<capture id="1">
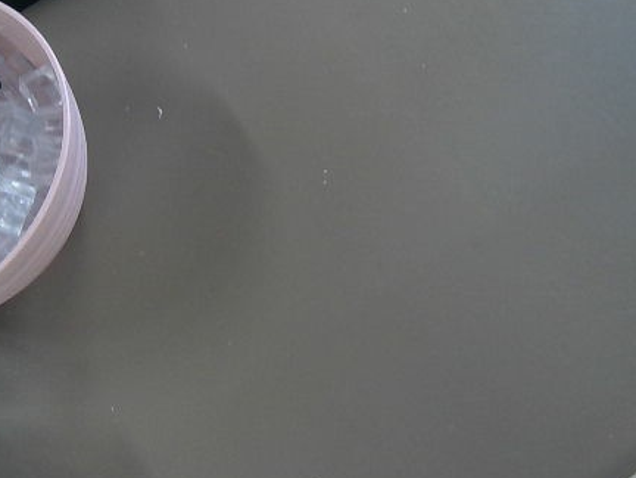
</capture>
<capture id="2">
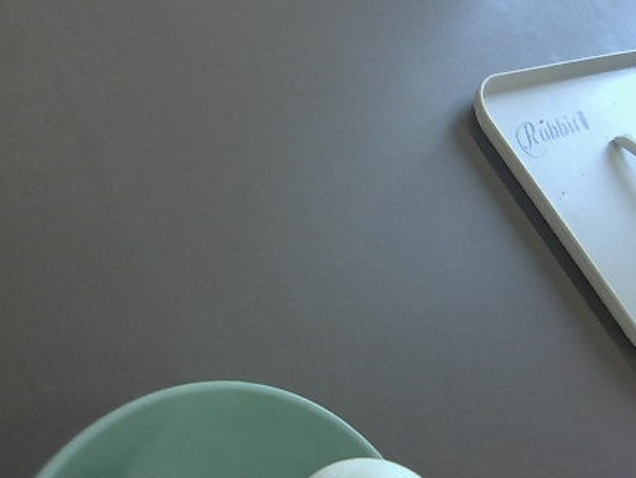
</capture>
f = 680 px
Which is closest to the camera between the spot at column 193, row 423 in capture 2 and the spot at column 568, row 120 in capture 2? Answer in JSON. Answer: {"result": "spot at column 193, row 423 in capture 2"}
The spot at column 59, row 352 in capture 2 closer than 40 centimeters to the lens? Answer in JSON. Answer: {"result": true}
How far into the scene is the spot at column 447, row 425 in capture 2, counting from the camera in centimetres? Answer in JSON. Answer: {"result_cm": 32}
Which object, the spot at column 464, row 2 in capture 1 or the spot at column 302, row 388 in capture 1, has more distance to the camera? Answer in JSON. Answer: {"result": "spot at column 464, row 2 in capture 1"}
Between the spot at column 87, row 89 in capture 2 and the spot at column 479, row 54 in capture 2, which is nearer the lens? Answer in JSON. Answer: {"result": "spot at column 87, row 89 in capture 2"}
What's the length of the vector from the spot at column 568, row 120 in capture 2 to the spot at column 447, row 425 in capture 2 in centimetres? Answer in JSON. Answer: {"result_cm": 27}
